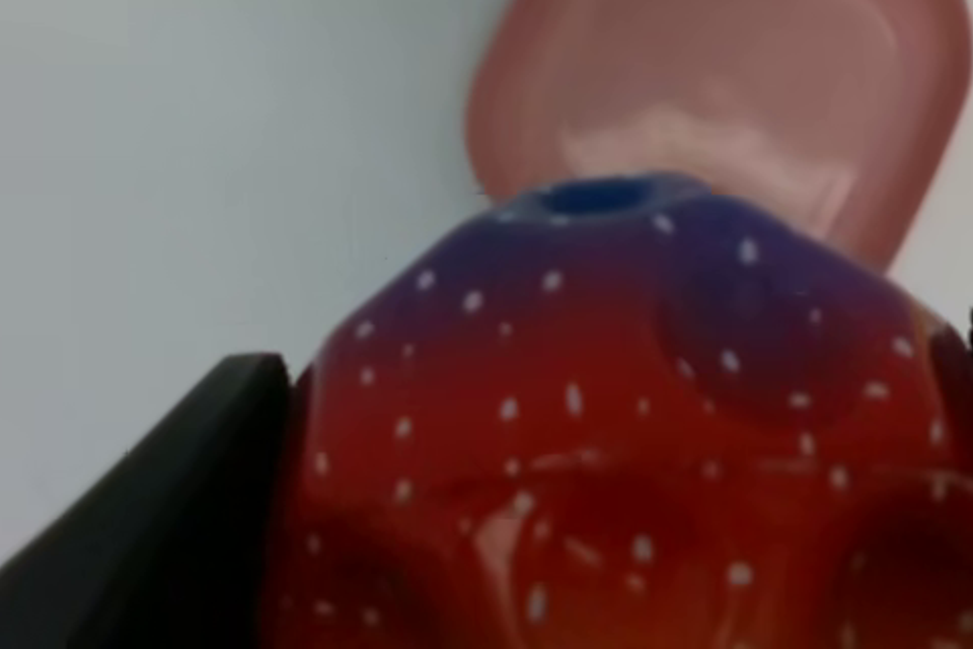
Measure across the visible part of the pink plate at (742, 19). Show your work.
Actual size ≈ 14.0 cm
Opposite edges: (509, 5), (968, 91)
Size in pixels = sqrt((968 - 509)^2 + (91 - 5)^2) = 467 px
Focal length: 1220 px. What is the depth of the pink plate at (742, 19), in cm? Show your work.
Distance = focal length * actual size / size in pixels = 1220 * 14.0 / 467 = 36.6 cm
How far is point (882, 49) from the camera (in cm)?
36.9
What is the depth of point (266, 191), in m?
0.393
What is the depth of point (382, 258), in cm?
38.2
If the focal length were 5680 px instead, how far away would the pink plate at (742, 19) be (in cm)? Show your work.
Distance = focal length * actual size / size in pixels = 5680 * 14.0 / 467 = 170.3 cm
